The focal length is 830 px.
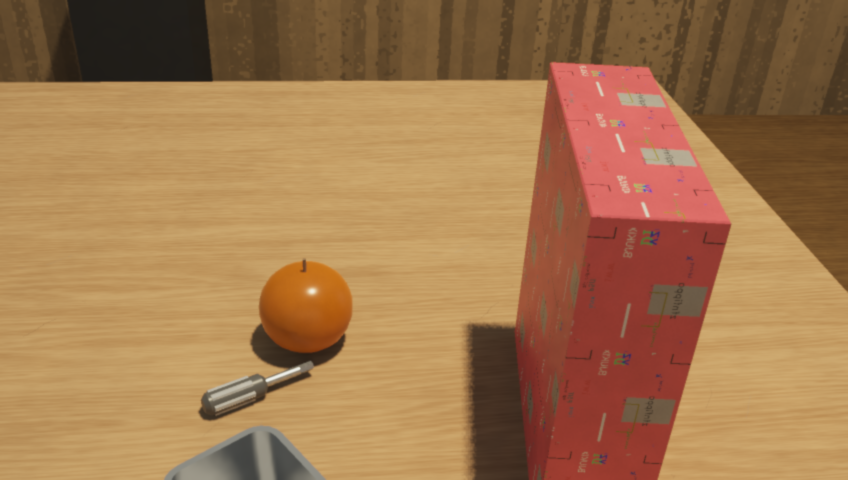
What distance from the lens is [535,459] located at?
0.477 metres

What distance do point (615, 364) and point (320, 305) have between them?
0.739 feet

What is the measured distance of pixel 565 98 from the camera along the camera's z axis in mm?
456

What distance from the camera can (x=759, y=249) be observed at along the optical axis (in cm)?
72.8

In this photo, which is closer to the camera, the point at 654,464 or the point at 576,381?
the point at 576,381

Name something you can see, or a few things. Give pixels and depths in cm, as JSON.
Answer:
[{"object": "screwdriver", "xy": [245, 390], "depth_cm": 53.5}]

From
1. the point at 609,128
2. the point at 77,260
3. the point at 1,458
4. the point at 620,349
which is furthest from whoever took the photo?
the point at 77,260

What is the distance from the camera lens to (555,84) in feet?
1.561

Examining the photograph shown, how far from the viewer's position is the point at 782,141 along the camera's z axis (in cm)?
306.8

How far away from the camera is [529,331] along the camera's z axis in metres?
0.533

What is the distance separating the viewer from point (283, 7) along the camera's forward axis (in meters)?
2.864

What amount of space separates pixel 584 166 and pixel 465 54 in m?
2.706

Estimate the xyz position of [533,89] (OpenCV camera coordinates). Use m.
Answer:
(0.134, -0.184, 1.011)

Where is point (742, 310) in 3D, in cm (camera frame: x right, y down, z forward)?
(25.1, 5.6, 65.2)

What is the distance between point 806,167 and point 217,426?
9.233 feet

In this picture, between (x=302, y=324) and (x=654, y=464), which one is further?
(x=302, y=324)

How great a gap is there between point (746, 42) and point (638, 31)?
0.425 m

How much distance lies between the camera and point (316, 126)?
0.898m
